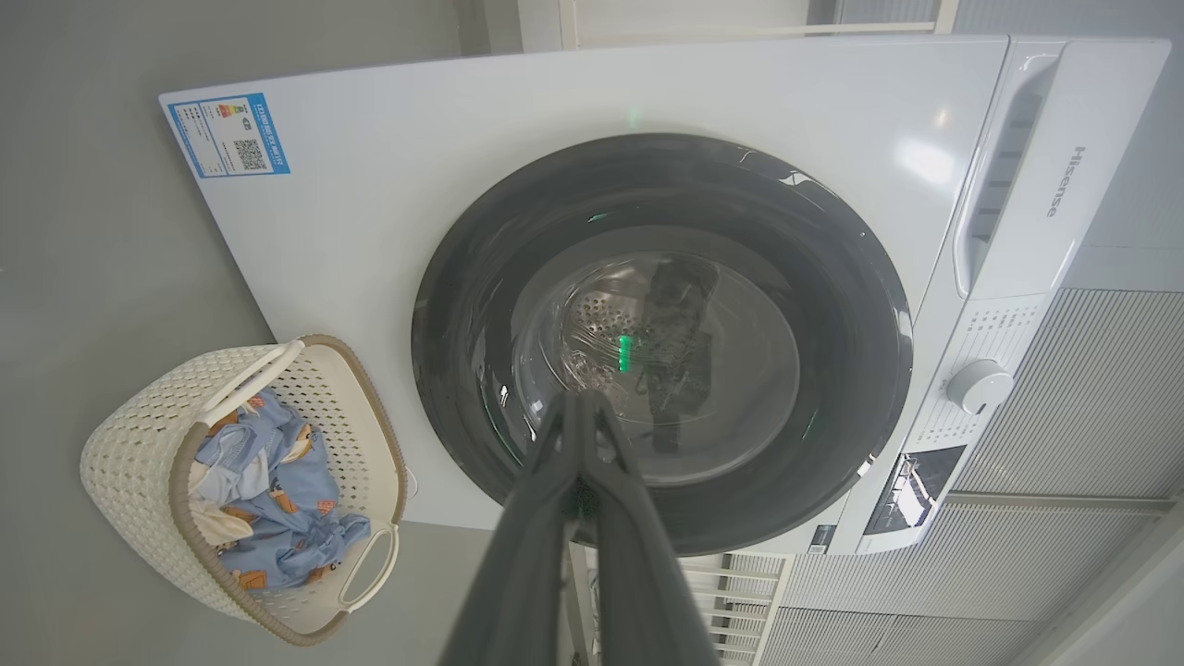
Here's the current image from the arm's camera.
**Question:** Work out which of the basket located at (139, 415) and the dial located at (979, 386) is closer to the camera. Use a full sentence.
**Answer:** Weighing the basket located at (139, 415) against the dial located at (979, 386) for camera distance, the nearer is the basket.

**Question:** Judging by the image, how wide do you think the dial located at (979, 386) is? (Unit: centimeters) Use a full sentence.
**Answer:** The dial located at (979, 386) has a width of 5.2 cm.

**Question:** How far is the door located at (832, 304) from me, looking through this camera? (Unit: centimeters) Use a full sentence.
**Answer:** The distance from the camera to the door located at (832, 304) is 37.9 cm.

